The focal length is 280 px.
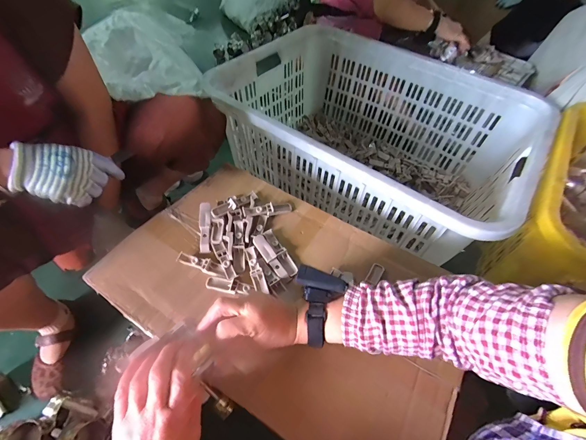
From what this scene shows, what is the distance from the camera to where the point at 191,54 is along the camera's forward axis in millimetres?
1472

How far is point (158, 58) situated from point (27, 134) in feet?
3.42

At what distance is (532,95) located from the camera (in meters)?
0.70

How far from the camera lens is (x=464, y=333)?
28.9 centimetres

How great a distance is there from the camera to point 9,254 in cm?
44.7

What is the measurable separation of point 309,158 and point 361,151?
49.5 centimetres

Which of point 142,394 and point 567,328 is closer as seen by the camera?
point 567,328

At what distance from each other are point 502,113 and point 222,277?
85.6 cm

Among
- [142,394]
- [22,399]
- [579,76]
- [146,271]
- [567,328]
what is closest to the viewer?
[567,328]

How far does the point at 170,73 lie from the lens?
4.405 feet

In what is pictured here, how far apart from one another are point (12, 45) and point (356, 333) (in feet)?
2.28

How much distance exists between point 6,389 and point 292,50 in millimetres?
1221

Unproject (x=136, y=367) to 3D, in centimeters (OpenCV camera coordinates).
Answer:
(-18.3, 17.2, 32.4)

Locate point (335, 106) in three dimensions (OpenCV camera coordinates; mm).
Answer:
(174, -459, 1128)

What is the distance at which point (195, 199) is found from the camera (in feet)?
1.90

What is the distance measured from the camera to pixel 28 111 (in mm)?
494

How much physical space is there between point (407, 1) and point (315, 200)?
73.7 centimetres

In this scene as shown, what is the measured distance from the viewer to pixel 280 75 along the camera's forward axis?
3.198 feet

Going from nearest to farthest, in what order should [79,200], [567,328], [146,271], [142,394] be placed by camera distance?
[567,328] → [142,394] → [79,200] → [146,271]

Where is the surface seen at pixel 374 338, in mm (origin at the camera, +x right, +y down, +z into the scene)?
(104, 151, 353)

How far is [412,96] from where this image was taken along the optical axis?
2.978ft

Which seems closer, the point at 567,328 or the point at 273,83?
the point at 567,328

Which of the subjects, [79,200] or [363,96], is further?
[363,96]
